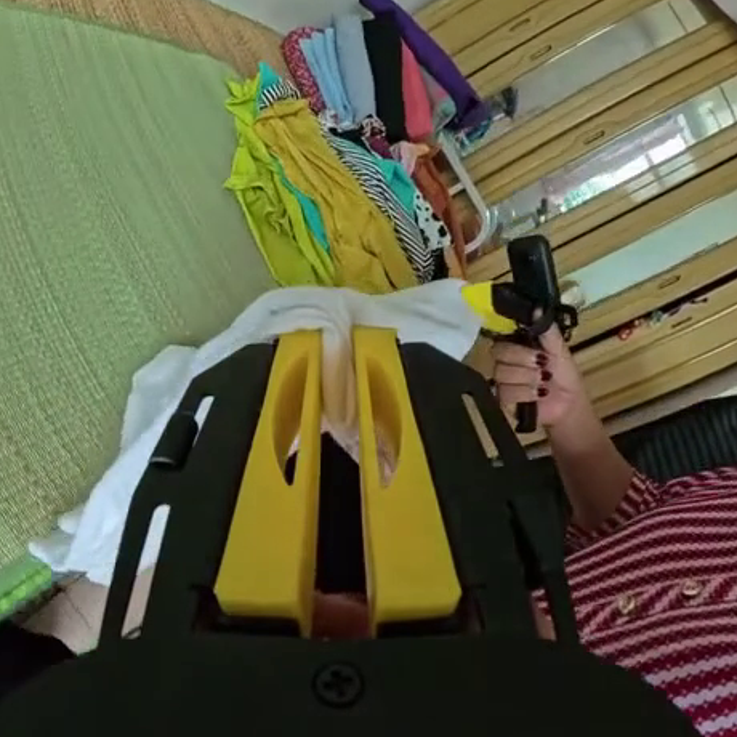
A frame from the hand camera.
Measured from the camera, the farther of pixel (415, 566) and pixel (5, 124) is pixel (5, 124).
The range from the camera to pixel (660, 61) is 1.24 m.
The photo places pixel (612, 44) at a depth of 1.31 m.
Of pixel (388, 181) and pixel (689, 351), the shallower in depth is pixel (388, 181).
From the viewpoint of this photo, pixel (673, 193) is 1.40 m away.
